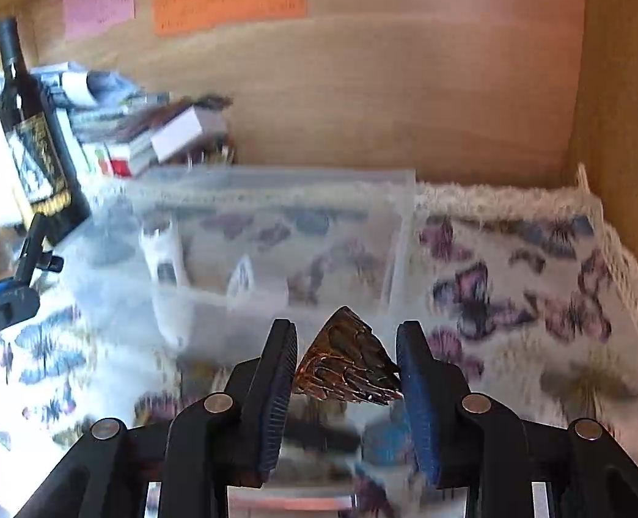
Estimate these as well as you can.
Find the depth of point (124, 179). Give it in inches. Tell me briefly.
Somewhere near 15.8 inches.
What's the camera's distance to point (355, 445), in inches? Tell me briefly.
7.5 inches or so.
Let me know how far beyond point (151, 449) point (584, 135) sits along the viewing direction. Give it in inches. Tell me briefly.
About 9.8 inches.
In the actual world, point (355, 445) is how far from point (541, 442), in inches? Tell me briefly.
About 5.7 inches apart.
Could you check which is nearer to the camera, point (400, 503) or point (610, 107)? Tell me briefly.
That's point (400, 503).
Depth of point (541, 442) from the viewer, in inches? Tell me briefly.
Approximately 2.5 inches.
